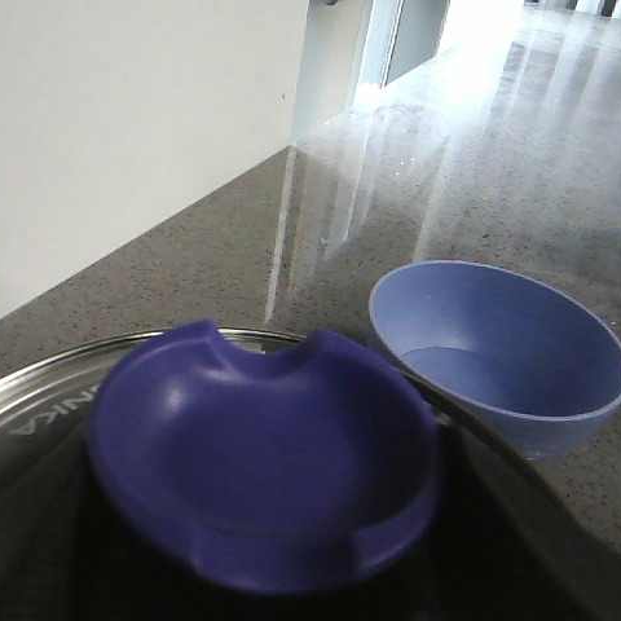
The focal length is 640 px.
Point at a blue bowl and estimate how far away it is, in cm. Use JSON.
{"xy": [518, 352], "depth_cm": 42.6}
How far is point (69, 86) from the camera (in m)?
0.403
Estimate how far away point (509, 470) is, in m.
0.094
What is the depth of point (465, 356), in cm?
43.3
